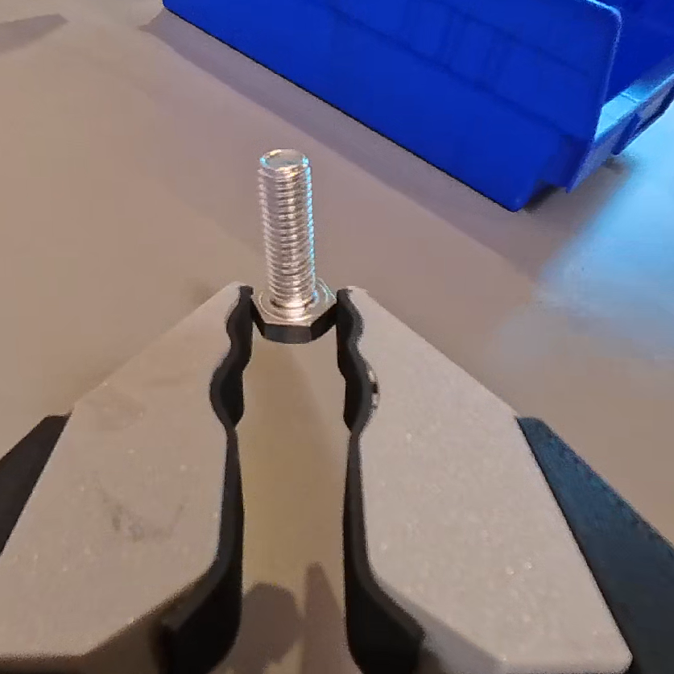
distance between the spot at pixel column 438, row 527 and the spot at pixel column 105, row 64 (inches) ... 13.9
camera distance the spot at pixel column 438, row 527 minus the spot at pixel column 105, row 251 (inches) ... -6.9
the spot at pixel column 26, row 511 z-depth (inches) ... 3.0
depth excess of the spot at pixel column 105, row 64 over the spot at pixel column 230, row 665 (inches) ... 7.5
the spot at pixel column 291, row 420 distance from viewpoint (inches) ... 8.6
